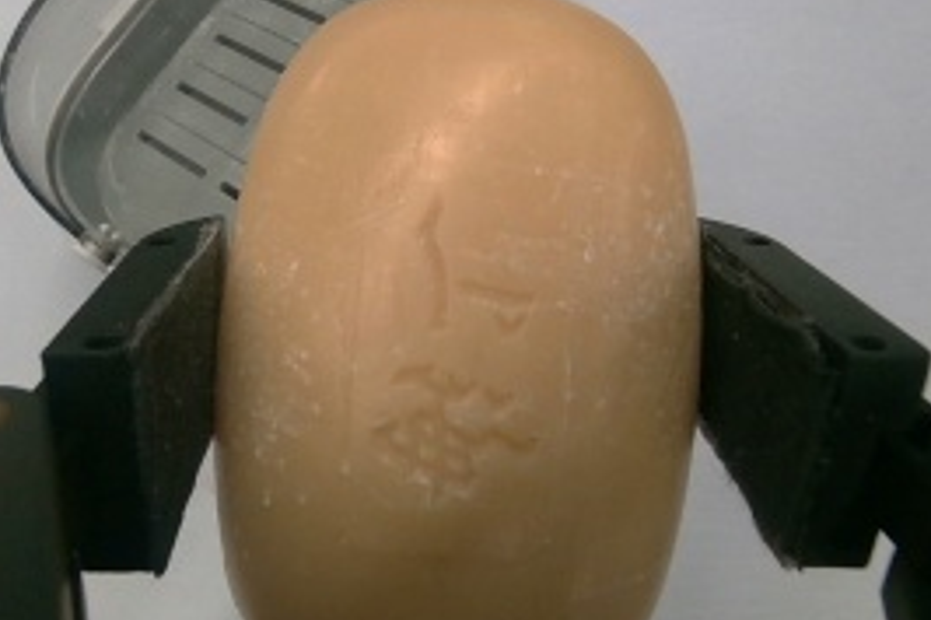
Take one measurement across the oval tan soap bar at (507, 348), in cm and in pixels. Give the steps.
Physical span ≈ 5.7 cm
Edges: (220, 338), (696, 355)
Apparent span = sqrt((696 - 220)^2 + (355 - 338)^2) = 476 px
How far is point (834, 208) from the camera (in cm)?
20.8
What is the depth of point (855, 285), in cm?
20.3
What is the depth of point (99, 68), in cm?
19.2
